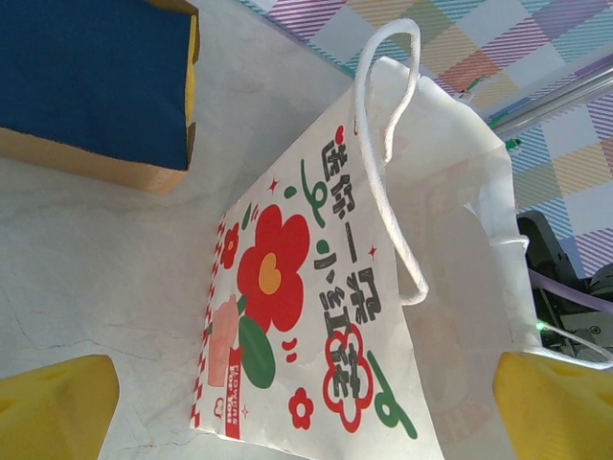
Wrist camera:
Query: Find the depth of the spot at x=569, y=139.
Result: 78.9 cm.
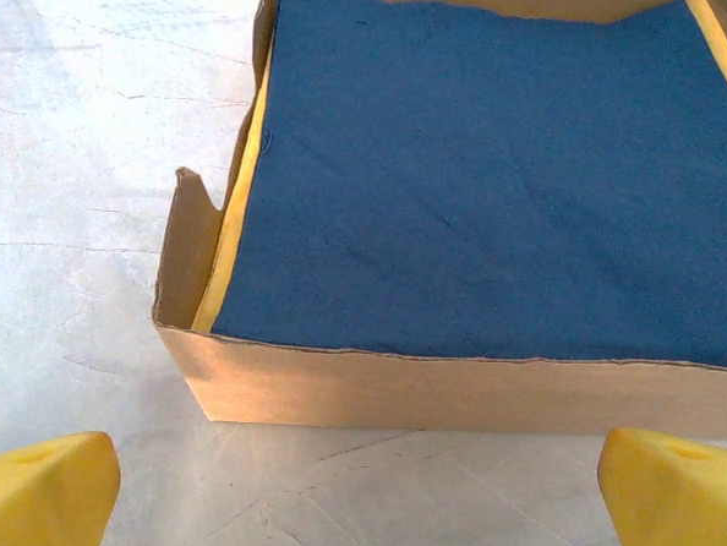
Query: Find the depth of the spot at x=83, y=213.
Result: 20.1 cm.
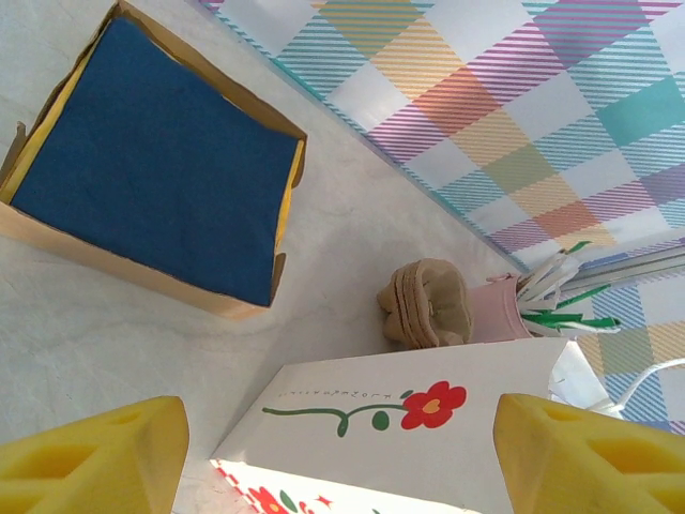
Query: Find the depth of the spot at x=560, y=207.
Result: 74.6 cm.
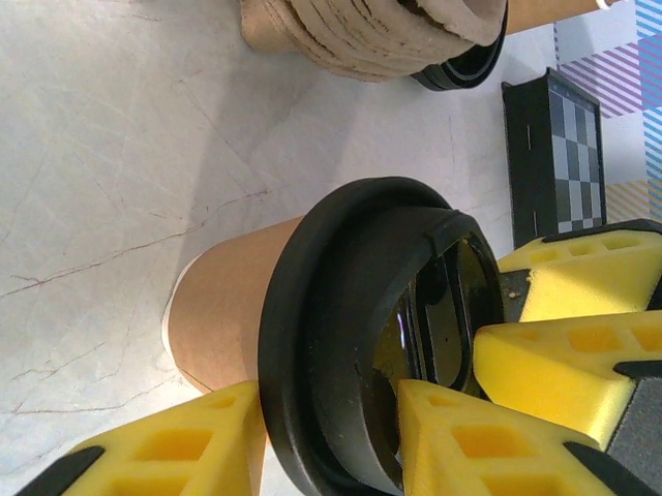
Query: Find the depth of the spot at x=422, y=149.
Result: 28.5 cm.
